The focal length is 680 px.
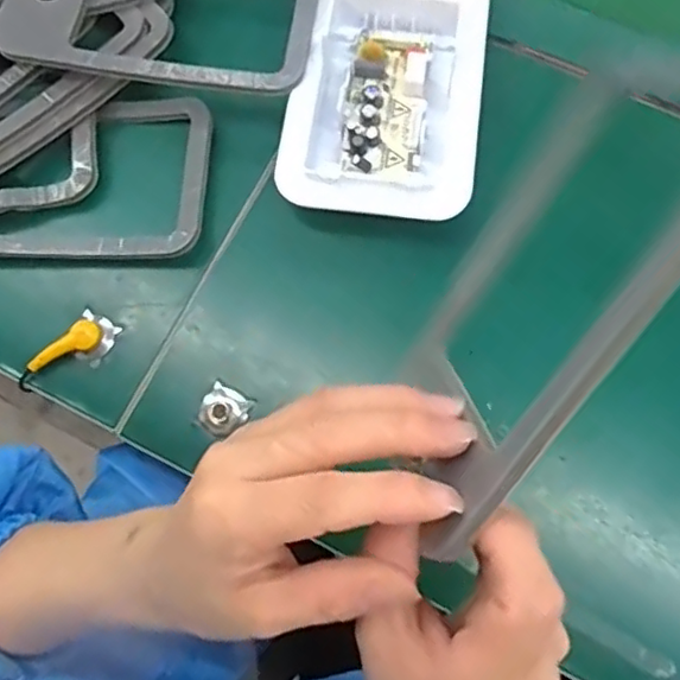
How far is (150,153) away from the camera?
39.9 cm

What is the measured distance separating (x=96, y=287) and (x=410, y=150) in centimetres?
19.0

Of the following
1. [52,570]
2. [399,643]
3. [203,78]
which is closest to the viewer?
[399,643]

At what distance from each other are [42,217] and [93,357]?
91 mm

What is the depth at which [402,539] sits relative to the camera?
0.227 metres

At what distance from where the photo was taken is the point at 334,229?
0.374 meters

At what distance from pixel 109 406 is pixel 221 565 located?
0.559ft

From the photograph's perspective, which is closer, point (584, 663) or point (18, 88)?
point (584, 663)

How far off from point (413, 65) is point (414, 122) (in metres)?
0.031

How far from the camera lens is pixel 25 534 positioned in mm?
317

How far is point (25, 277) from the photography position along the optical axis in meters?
0.392

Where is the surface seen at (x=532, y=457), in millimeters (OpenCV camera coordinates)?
(55, 33, 196)

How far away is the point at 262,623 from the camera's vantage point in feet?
0.741

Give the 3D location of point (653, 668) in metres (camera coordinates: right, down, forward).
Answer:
(0.146, 0.152, 0.322)

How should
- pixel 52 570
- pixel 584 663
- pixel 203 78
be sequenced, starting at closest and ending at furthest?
pixel 52 570 < pixel 584 663 < pixel 203 78

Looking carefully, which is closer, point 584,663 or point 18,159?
point 584,663

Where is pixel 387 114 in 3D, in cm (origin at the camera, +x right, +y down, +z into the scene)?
(2.7, -12.8, 37.9)

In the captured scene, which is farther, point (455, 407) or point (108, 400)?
point (108, 400)

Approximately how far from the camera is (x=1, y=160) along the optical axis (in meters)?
0.379

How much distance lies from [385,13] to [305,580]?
316mm

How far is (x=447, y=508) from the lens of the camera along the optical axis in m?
0.206

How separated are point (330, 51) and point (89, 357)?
222mm

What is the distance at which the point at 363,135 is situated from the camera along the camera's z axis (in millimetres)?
363
